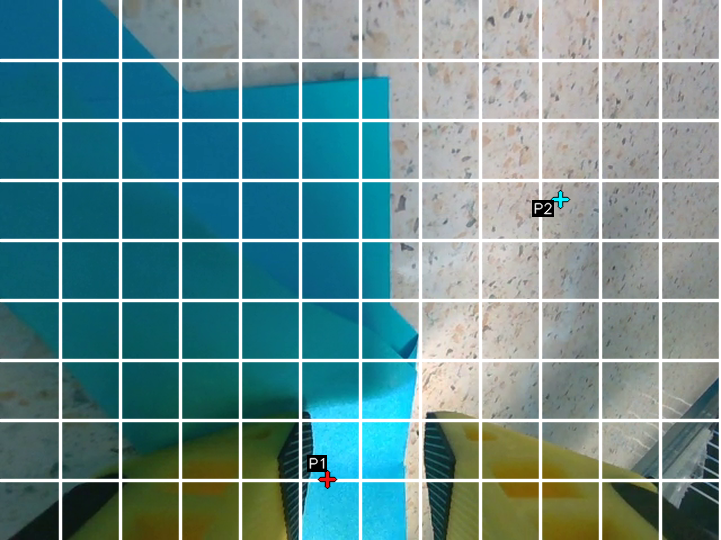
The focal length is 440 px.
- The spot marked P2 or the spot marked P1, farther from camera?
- Probably the spot marked P2.
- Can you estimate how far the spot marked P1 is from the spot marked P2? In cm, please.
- Close to 9.9cm.
